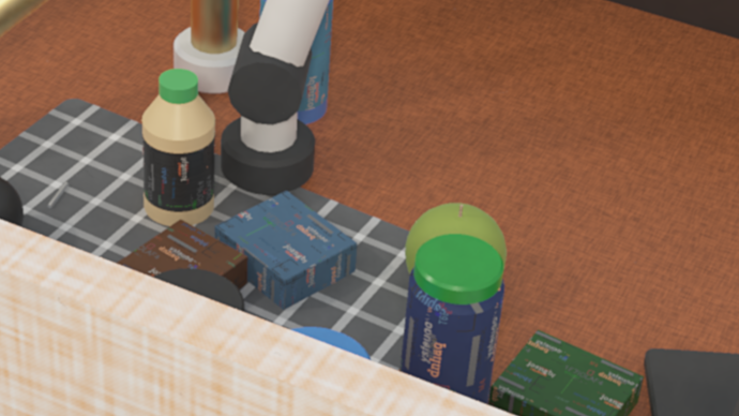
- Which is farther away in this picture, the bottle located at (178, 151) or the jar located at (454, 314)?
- The bottle is the more distant one.
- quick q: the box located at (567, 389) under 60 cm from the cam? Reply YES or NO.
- NO.
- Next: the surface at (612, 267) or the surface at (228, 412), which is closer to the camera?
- That's the surface at (228, 412).
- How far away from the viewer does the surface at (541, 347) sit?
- Somewhere near 124 cm.
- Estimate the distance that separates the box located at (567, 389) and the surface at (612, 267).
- approx 18 cm
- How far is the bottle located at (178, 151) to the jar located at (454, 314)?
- I get 32 cm.
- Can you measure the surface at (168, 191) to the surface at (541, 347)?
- Somewhere around 32 cm.
